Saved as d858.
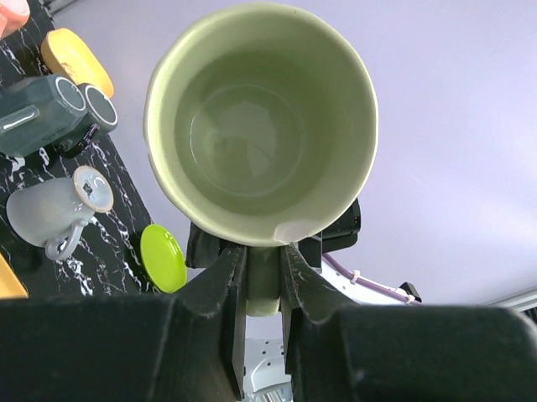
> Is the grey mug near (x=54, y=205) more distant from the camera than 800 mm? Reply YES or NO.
NO
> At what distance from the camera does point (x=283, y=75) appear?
~141 mm
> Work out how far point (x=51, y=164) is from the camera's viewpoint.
~500 mm
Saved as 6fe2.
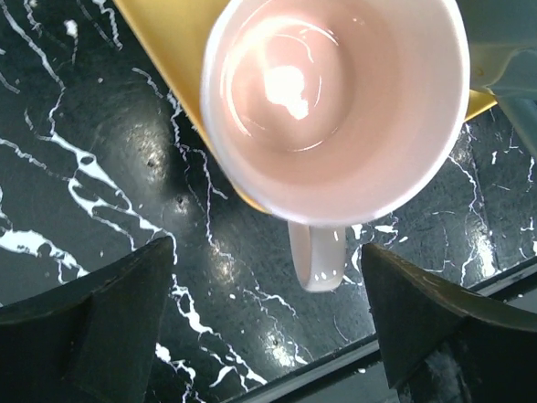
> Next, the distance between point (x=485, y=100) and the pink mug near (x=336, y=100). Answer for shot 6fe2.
~86 mm
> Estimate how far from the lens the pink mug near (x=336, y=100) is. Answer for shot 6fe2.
~194 mm
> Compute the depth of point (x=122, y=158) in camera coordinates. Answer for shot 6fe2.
~197 mm
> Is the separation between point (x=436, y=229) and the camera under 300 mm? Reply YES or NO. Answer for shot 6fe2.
YES
